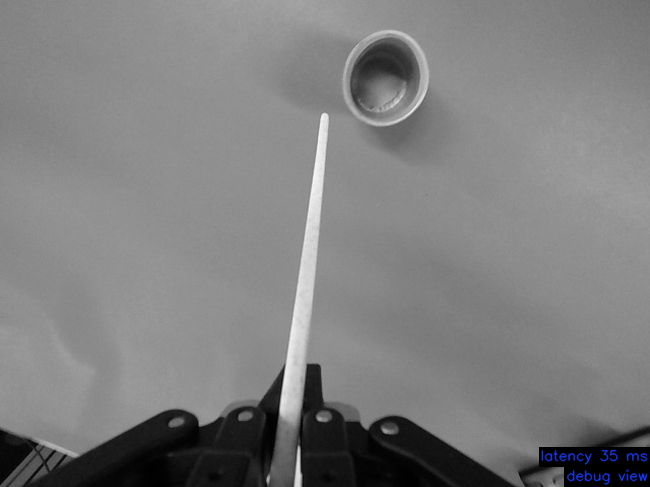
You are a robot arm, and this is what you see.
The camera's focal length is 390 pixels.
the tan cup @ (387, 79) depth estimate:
47.3 cm
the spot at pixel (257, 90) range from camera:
49.5 cm
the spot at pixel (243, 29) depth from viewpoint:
47.2 cm
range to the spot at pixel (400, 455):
10.1 cm
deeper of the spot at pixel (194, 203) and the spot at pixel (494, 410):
the spot at pixel (494, 410)
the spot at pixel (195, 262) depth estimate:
58.3 cm
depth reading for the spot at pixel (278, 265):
57.6 cm
